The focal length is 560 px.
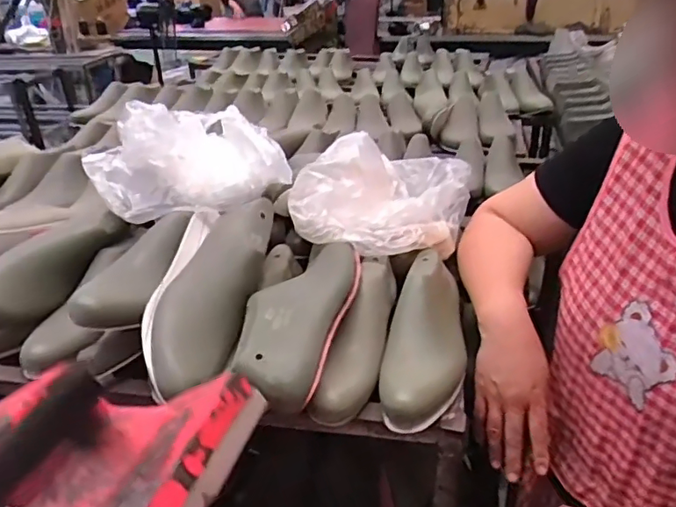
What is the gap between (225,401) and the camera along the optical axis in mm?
415

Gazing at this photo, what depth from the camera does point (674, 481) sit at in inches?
22.29

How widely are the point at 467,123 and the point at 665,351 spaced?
0.985 metres

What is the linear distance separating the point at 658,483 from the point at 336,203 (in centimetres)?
48.6

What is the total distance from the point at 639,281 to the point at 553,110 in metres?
1.171

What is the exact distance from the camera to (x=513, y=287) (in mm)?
706

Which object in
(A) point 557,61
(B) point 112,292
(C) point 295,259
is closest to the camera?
(B) point 112,292

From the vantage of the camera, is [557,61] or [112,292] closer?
[112,292]

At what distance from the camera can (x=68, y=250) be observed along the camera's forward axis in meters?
0.742

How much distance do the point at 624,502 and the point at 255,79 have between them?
5.293ft

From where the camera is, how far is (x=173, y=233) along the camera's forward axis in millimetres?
717

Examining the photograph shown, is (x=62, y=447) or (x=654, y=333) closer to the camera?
(x=62, y=447)

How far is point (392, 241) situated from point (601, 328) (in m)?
0.272

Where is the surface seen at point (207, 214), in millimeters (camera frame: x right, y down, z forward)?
(-177, -53, 765)

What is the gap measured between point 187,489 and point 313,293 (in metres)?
0.309

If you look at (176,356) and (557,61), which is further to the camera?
(557,61)

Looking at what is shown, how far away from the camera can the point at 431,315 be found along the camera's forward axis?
0.676m

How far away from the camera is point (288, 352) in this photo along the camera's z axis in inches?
23.05

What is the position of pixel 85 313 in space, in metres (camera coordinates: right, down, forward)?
(-0.275, 0.065, 0.614)

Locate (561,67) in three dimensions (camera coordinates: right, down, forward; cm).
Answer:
(78.3, -65.3, 197.5)

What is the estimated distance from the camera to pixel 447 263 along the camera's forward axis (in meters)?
0.819

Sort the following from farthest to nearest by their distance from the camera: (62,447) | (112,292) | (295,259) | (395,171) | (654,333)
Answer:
(395,171)
(295,259)
(112,292)
(654,333)
(62,447)

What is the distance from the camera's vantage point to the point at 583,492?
0.673 m
